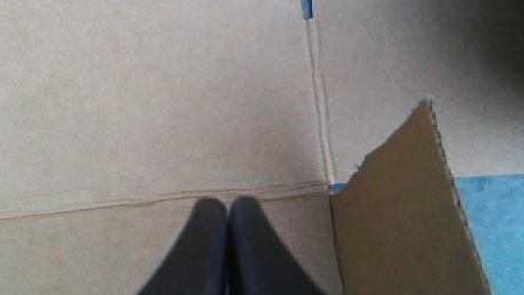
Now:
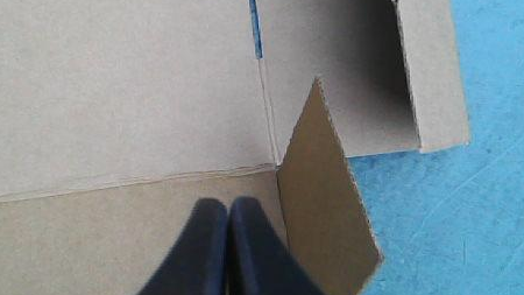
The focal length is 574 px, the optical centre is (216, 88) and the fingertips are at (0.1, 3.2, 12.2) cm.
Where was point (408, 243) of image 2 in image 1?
out of view
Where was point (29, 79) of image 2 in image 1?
out of view
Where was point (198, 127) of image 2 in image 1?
[210, 124]
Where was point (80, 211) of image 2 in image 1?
[36, 247]
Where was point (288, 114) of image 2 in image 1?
[352, 108]
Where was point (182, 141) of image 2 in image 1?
[185, 144]
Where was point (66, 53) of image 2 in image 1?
[7, 6]
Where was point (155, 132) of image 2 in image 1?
[145, 130]
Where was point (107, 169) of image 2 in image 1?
[76, 183]
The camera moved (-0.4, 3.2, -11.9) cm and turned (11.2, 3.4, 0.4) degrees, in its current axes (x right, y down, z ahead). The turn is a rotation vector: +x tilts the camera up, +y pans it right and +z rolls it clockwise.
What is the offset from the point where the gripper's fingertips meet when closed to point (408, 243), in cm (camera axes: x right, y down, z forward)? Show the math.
In image 1: out of view, so can't triangulate
Estimated depth ≈ 31.5 cm
Right of the camera ≈ 10.4 cm
Down from the camera ≈ 8.4 cm
From the fingertips = (right, down, depth) - fingertips = (10.4, 8.4, 31.5) - (0.1, 3.2, 12.2) = (10.3, 5.2, 19.3) cm
Would the fingertips close on that exact spot? no
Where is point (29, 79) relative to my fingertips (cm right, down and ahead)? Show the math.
In image 1: out of view, so can't triangulate
Estimated depth ≈ 32.7 cm
Right of the camera = (x - centre x) * depth / focal length = (29 - 216) * 32.7 / 574 = -10.7 cm
Down from the camera = (y - centre y) * depth / focal length = (79 - 88) * 32.7 / 574 = -0.5 cm
From the fingertips = (right, down, depth) - fingertips = (-10.7, -0.5, 32.7) - (0.1, 3.2, 12.2) = (-10.8, -3.7, 20.5) cm
Would the fingertips close on that exact spot? no
